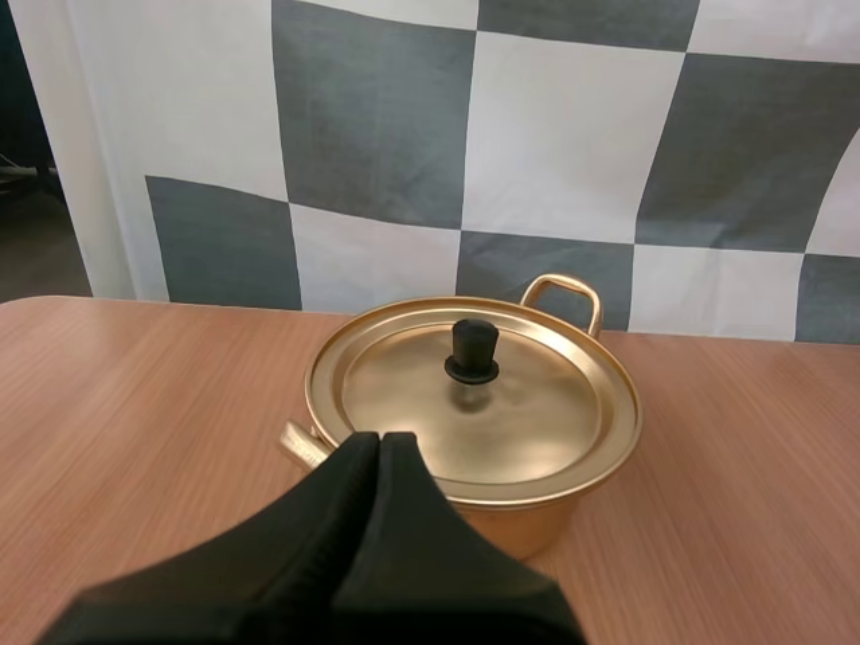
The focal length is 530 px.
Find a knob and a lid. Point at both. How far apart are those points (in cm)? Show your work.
Knob: pixel (470, 352), depth: about 25.6 cm
Lid: pixel (470, 405), depth: about 24.8 cm
Difference in the image plane: about 2.4 cm
Depth difference = 25.6 - 24.8 = 0.8 cm
Total distance = sqrt(difference in the image plane^2 + depth difference^2) = sqrt(2.4^2 + 0.8^2) = 2.5 cm
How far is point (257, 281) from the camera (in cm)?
52.1
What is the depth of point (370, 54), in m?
0.404
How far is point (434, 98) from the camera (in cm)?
41.8
